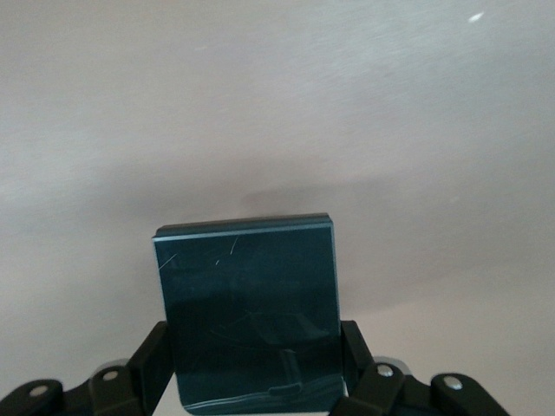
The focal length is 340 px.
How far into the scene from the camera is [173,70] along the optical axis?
173 mm

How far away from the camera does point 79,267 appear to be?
0.20m

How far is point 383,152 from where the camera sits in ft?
0.61

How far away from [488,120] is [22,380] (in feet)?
1.06

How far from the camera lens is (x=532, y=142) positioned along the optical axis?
0.19 metres

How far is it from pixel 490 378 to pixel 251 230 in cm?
21.4

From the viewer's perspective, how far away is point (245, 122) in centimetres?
18.0

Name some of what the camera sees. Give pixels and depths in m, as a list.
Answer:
- phone (247,303): 0.130 m

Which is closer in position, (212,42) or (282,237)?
(282,237)

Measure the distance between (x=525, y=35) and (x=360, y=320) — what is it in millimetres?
183

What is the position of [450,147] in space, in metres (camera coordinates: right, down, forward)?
(0.096, -0.035, 0.187)

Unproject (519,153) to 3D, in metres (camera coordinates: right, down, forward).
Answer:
(0.137, -0.032, 0.190)

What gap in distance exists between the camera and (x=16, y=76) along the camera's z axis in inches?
6.72

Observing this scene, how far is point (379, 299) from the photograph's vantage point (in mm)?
209

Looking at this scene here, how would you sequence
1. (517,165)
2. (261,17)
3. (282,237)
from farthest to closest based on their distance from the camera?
(517,165)
(261,17)
(282,237)

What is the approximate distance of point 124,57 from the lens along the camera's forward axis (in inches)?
6.70

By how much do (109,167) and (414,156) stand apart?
0.17m

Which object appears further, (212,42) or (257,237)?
(212,42)
